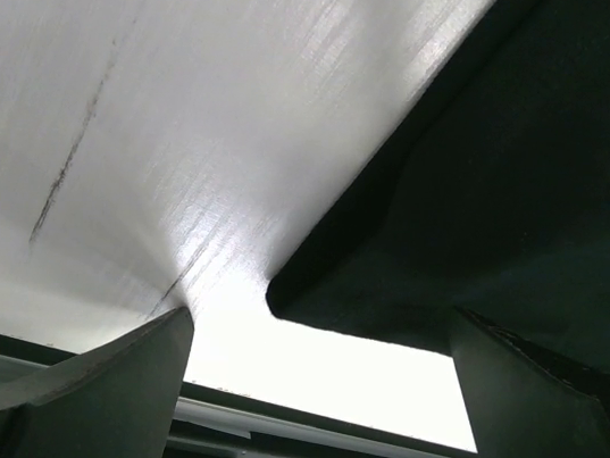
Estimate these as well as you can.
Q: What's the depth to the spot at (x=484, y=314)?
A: 16.7 centimeters
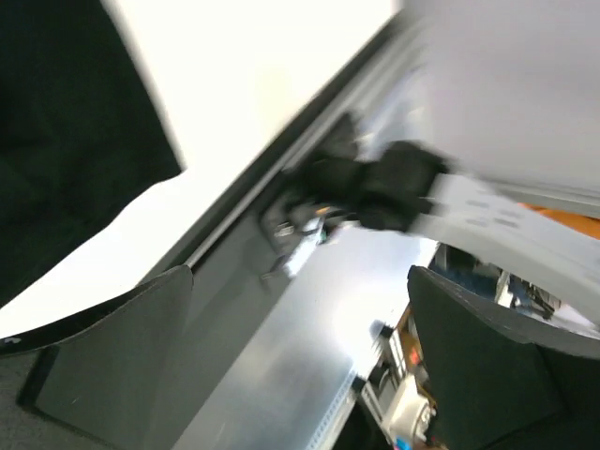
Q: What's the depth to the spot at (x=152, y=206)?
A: 28.9 centimeters
